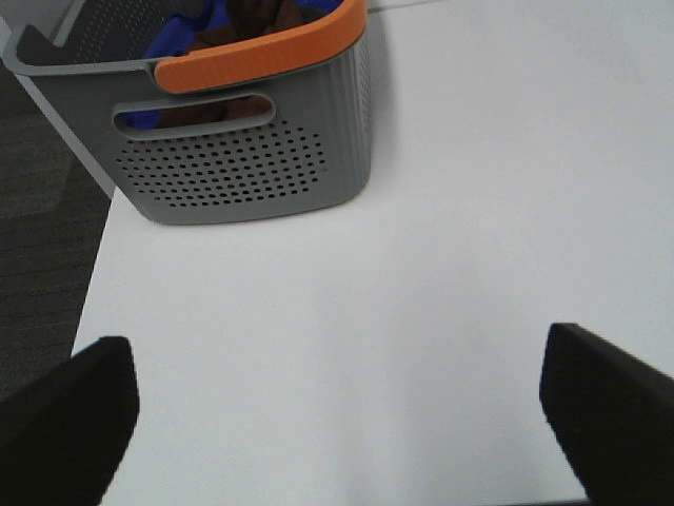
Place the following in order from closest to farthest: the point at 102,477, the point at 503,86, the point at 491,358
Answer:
the point at 102,477 < the point at 491,358 < the point at 503,86

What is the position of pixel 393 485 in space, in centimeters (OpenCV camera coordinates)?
(3.8, 16.7, 34.4)

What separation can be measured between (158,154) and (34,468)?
35.6 cm

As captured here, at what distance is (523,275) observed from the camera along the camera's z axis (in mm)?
419

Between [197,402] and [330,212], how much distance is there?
20.0 cm

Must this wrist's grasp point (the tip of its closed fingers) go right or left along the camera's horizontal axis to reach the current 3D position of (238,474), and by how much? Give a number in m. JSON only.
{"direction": "left", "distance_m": 0.067}

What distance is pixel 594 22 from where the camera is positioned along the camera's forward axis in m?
0.603

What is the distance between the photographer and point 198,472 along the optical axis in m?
0.368

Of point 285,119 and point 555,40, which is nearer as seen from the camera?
point 285,119

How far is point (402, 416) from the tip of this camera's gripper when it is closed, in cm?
27.1

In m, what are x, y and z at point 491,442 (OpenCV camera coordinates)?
(0.104, 0.142, 0.350)

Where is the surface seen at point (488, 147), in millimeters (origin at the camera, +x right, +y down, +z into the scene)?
(150, -81, 510)

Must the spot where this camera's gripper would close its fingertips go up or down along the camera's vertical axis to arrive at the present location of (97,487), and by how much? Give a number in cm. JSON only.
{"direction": "down", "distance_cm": 1.9}

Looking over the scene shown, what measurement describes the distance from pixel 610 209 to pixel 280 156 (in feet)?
0.926

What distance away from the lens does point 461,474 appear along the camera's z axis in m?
0.341

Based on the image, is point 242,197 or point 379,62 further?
point 379,62

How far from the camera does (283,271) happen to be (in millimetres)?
457

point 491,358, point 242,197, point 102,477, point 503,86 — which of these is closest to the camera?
point 102,477

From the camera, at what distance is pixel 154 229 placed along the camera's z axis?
0.510 metres

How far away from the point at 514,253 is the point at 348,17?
231 millimetres

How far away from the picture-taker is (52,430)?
8.8cm

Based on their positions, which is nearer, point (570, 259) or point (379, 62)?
point (570, 259)

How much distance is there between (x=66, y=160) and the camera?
5.173 feet

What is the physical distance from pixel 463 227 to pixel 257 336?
20.0 cm

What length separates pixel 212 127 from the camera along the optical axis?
0.386 metres

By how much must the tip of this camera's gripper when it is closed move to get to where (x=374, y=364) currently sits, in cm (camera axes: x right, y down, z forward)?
(3.0, 7.0, 27.4)

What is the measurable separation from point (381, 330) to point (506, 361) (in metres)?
0.094
